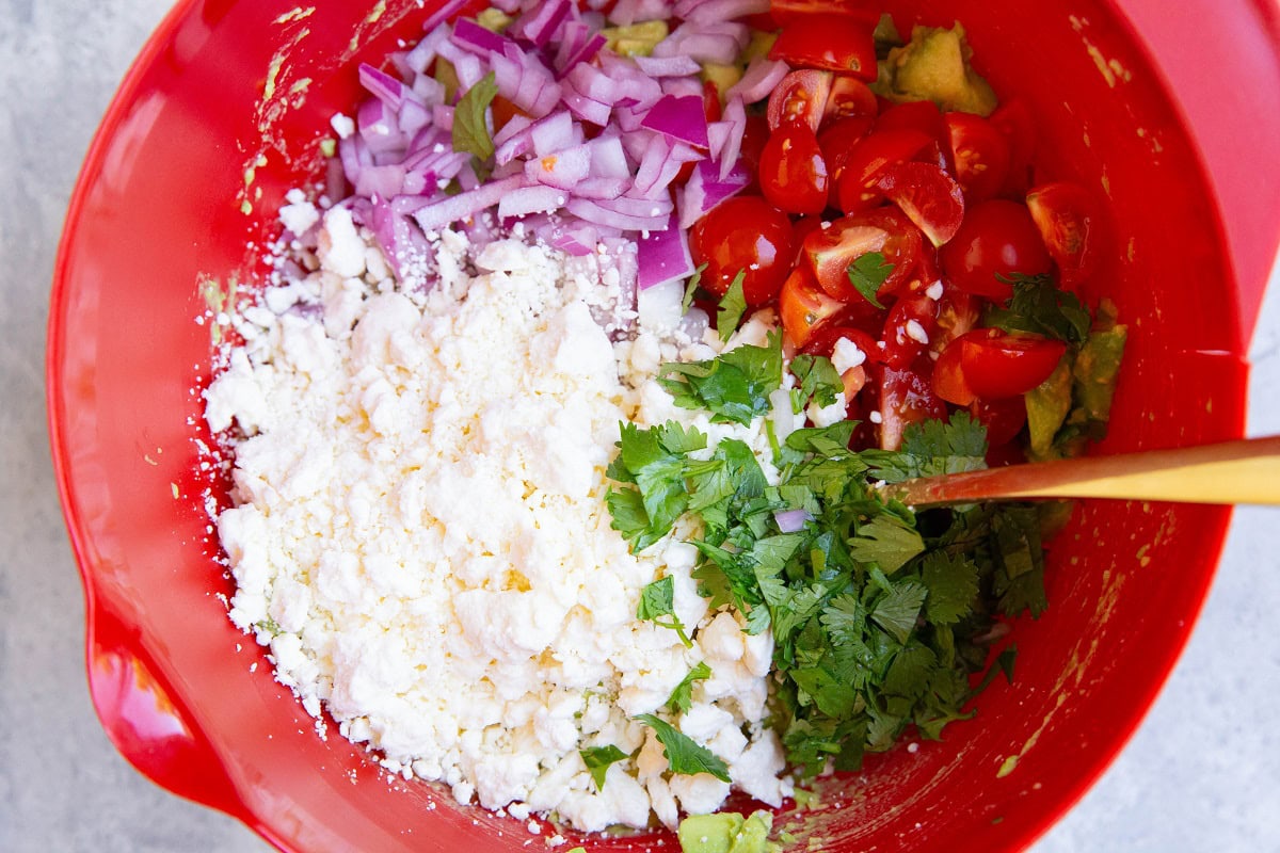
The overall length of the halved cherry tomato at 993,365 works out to 0.03 m.
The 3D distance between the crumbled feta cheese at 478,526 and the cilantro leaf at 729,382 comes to 0.06 m.
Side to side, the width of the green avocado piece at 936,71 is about 0.02 m.
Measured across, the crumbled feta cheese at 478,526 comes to 0.13 m.
